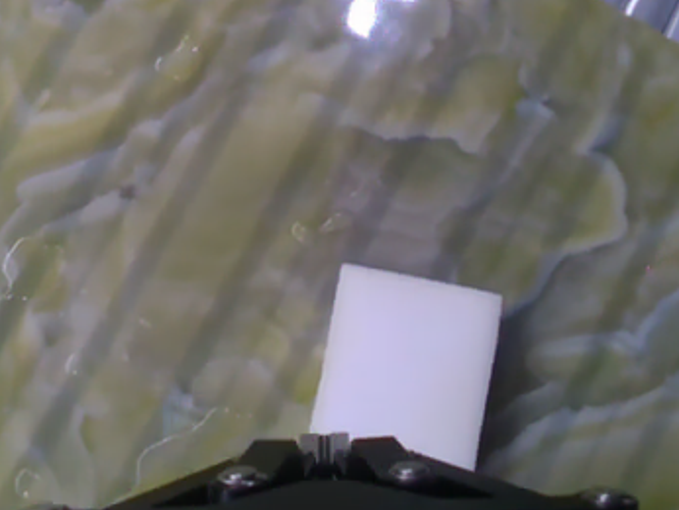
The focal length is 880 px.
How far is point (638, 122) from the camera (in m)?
0.419
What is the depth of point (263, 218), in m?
0.400
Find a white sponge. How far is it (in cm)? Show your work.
Location: (411, 340)
Edges: (327, 351), (487, 381)
Size in pixels = √((487 - 327)² + (381 - 351)²) = 163 px
Real size ≈ 6.8 cm
Distance from the camera = focal length × real size / size in pixels = 880 × 6.8 / 163 = 36.7 cm
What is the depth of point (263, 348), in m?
0.396
